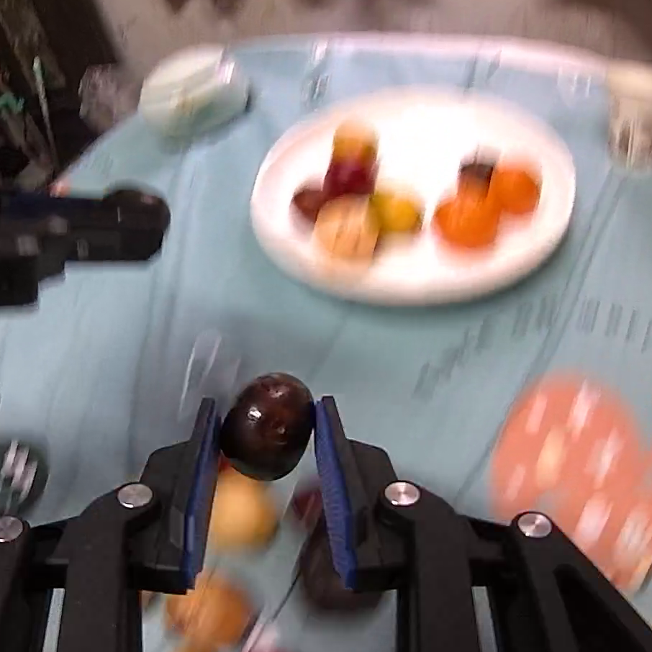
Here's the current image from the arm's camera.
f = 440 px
**Someone directly in front of the camera, looking back at it, wants to face the paper cup. Should they turn left or right?**
left

**If the paper cup drifted to the right in the image and the orange located at (513, 185) didn't move, would the two get closer horizontally?**
no

**Counting pixel columns from the left edge, does the orange located at (513, 185) come before the middle column?**
no

